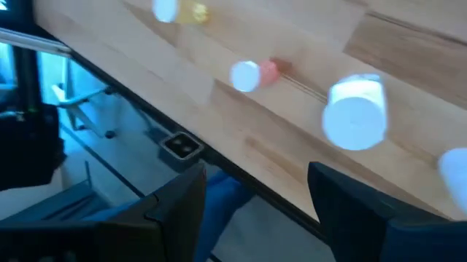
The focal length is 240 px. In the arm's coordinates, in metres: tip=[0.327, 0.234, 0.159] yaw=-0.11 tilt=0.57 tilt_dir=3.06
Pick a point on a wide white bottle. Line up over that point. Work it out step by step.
Wide white bottle: pixel (356, 113)
Where the gripper would land: (336, 99)
Error right in the picture ≈ 0.027 m
Error up in the picture ≈ 0.011 m, after correcting for the viewing angle (in raw pixels, the point is below the landing spot)
Picture right, in the arm's axes = (cos(yaw), sin(yaw)) = (cos(-0.11), sin(-0.11)) = (0.994, -0.110)
Picture up, in the arm's axes = (-sin(yaw), cos(yaw)) = (0.110, 0.994)
Move = error right × picture right + error up × picture up = 0.027 × (0.994, -0.110) + 0.011 × (0.110, 0.994) = (0.028, 0.008) m
Goal = tip + move = (0.327, 0.234) + (0.028, 0.008) = (0.355, 0.242) m
Distance to move = √(0.028² + 0.008²) = 0.029 m
Lined up before the move (within 0.02 m)? 0.029 ≥ 0.02, so no
